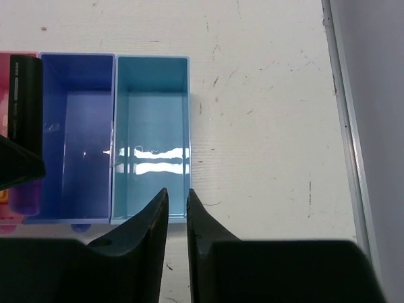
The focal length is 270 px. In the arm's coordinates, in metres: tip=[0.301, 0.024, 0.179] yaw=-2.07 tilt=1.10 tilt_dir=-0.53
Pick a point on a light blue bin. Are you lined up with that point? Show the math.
Light blue bin: pixel (151, 101)
Spot straight below the gripper: (173, 209)
Gap right in the image ≈ -0.031 m
Gap up in the image ≈ 0.131 m
Image right, in the arm's axes = (cos(yaw), sin(yaw)) = (cos(-2.07), sin(-2.07)) = (-0.479, -0.878)
Image up, in the arm's axes = (-sin(yaw), cos(yaw)) = (0.878, -0.479)
Move = gap right × image right + gap up × image up = -0.031 × (-0.479, -0.878) + 0.131 × (0.878, -0.479) = (0.130, -0.036) m
Target = tip + move = (0.301, 0.024) + (0.130, -0.036) = (0.431, -0.012) m
Length of the move = √(0.130² + (-0.036)²) = 0.135 m
Lined up (within 0.02 m)? 0.135 ≥ 0.02, so no
